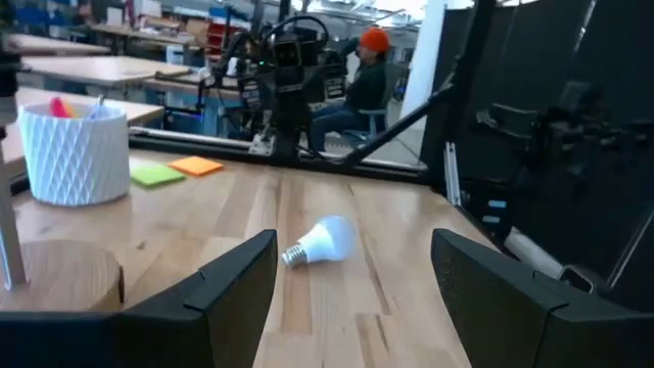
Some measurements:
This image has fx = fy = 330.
Side to side, the width of the bulb located at column 322, row 242 is about 4.8 centimeters.
The true length of the bulb located at column 322, row 242, not its pixel size, is 7.5 centimeters.
The white ribbed cup located at column 75, row 153 is at a depth of 42.4 centimeters.
